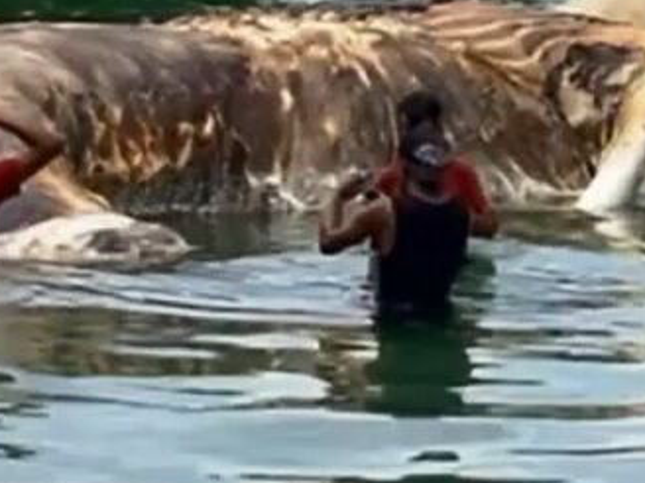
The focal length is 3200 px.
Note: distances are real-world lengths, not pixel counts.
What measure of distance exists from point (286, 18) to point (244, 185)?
4.77ft

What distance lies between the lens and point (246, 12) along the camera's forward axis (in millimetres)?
17952

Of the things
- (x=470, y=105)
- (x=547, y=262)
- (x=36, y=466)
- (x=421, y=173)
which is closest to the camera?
(x=36, y=466)

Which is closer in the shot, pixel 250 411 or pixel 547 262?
pixel 250 411

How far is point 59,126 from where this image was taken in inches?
604

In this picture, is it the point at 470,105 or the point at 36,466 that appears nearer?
the point at 36,466

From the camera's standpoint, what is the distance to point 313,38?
1710cm

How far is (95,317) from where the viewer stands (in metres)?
12.2

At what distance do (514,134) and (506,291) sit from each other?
13.0ft

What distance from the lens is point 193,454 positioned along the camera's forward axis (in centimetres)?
933

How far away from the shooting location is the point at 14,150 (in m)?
14.5

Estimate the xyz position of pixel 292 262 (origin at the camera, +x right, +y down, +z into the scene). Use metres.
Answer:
(-0.13, 0.09, 14.16)

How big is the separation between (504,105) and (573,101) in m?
0.52

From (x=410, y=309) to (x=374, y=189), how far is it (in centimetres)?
49

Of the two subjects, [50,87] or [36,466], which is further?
[50,87]

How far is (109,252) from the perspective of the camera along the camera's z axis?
45.1 feet

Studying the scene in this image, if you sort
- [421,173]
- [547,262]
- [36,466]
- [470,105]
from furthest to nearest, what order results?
[470,105]
[547,262]
[421,173]
[36,466]

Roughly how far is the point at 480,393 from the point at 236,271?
3.30 m

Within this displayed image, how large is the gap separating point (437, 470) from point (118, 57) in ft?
23.7

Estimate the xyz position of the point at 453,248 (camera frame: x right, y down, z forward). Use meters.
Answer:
(0.50, 0.03, 12.23)

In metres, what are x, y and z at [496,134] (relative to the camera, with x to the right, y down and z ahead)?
(0.94, -0.58, 17.27)

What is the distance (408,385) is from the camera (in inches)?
424

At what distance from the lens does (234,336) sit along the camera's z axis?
11.9 meters
